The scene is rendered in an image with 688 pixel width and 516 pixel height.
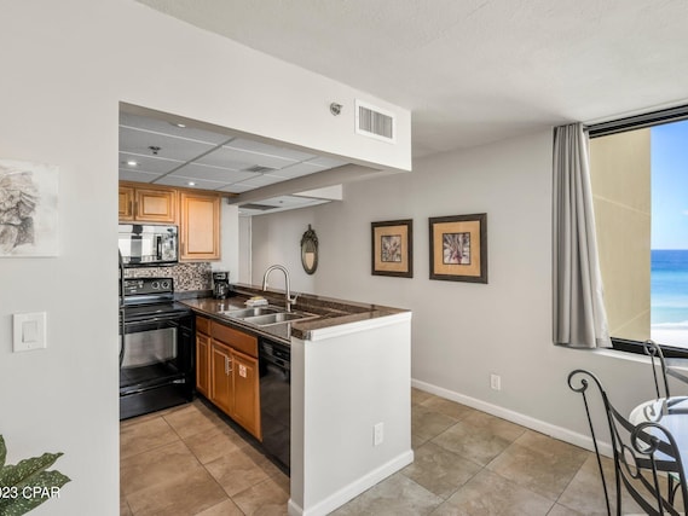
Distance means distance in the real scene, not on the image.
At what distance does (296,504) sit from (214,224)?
3161 millimetres

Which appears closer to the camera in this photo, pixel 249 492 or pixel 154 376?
pixel 249 492

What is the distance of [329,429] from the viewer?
6.98 ft

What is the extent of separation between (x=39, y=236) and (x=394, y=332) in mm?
1911

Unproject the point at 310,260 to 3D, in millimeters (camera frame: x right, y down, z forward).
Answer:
(-494, 37, 5501)

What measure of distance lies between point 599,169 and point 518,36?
1.74 metres

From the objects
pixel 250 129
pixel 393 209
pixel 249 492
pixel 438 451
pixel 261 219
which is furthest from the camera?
pixel 261 219

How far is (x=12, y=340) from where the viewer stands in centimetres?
128

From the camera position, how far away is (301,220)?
5770 mm

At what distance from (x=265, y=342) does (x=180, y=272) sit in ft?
7.36

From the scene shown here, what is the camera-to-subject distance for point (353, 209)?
4.77 meters

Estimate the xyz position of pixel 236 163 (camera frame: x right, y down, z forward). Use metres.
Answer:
(-0.83, -0.73, 2.90)

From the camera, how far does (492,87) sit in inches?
86.7

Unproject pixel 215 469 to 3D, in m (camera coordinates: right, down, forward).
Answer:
(-0.86, 1.43, 2.54)

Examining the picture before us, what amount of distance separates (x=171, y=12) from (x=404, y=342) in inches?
86.6

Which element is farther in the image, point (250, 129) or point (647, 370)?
point (647, 370)

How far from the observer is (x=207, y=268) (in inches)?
176

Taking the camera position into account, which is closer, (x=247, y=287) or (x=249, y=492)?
(x=249, y=492)

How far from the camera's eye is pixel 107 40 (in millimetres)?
1435

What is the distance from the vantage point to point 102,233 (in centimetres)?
143

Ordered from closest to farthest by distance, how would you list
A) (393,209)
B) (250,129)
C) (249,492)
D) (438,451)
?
(250,129) → (249,492) → (438,451) → (393,209)

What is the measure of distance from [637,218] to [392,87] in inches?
83.3

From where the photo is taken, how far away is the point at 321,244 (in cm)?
533
